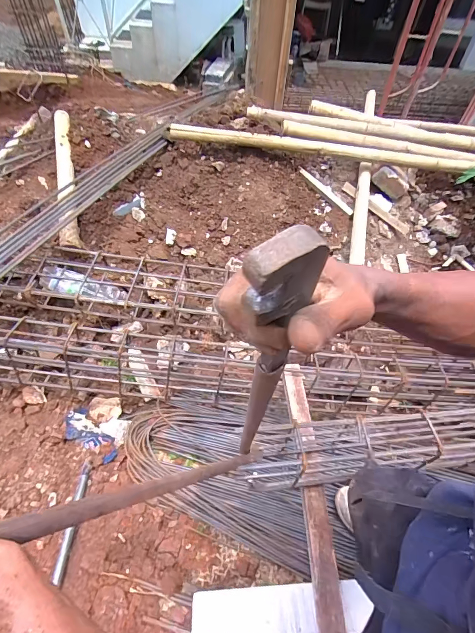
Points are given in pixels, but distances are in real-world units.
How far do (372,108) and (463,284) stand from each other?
5.654 feet

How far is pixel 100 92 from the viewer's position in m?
2.265

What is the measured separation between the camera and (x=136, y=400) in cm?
130.8

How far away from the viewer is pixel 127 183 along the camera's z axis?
1.505 metres

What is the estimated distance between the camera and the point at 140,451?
3.736ft

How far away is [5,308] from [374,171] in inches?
63.74

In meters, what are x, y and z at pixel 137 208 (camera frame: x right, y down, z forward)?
(-0.430, -0.471, 1.479)

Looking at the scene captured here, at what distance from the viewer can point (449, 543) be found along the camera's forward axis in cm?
40.6

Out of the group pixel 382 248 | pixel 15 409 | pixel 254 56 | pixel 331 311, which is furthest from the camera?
pixel 254 56

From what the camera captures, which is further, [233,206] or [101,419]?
[233,206]

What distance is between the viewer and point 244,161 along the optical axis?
1524 millimetres

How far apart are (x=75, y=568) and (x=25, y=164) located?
59.54 inches

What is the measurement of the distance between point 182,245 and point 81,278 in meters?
0.428

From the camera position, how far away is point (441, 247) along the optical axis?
5.270 feet

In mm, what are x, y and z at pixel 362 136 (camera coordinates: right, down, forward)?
(588, -847, 1559)

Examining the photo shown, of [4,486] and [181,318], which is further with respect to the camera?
[181,318]

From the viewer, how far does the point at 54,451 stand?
1.129 metres

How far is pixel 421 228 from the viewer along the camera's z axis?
161.6cm

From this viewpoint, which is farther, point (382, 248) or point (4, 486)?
point (382, 248)

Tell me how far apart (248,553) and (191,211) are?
4.253 feet

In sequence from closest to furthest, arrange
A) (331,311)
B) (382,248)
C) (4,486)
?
(331,311) < (4,486) < (382,248)

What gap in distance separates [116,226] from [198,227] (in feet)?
1.140

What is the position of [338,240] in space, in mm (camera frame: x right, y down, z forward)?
(453, -341, 1498)
